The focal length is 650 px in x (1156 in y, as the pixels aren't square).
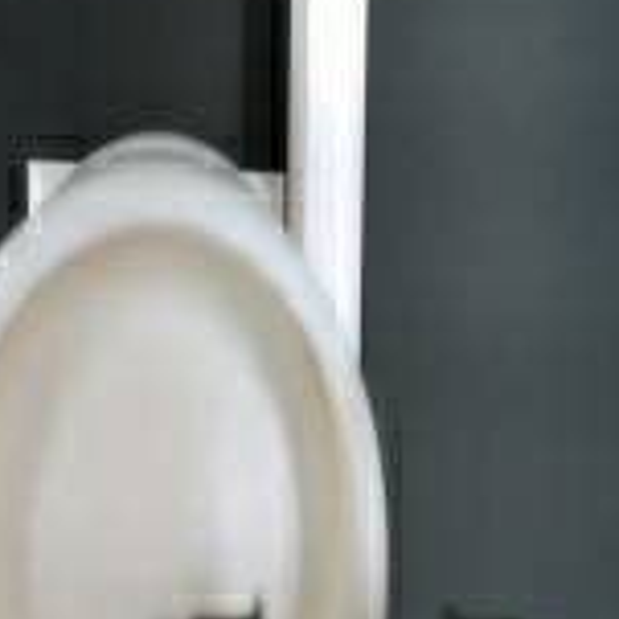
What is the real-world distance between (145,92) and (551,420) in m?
0.17

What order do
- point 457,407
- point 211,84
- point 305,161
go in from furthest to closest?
point 457,407 > point 211,84 > point 305,161

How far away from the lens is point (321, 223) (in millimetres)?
208

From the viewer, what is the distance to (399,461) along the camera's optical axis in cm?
24.9

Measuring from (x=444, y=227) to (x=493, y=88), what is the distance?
0.121 ft

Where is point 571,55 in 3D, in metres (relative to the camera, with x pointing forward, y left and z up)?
(0.263, -0.106, 0.058)

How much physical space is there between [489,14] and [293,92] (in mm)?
84

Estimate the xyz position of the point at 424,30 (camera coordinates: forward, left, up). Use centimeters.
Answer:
(24.8, -4.4, 6.0)

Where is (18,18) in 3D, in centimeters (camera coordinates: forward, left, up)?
(21.6, 9.6, 5.4)

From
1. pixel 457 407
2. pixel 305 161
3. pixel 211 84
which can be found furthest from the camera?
pixel 457 407

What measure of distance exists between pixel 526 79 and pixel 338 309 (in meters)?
0.10

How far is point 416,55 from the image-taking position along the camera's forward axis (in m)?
0.25

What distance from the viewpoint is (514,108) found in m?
0.26

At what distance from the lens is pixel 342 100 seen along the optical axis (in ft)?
0.69

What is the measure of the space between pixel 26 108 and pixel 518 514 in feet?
0.66

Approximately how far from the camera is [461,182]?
0.829 feet

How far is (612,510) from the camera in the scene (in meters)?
0.27

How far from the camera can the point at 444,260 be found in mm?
252

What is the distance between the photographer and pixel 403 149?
24.7cm

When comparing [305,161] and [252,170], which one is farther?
[252,170]

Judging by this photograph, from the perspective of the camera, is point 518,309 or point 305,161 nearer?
point 305,161

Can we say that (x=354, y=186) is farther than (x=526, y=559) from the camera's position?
No

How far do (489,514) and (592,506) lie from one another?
0.05 metres
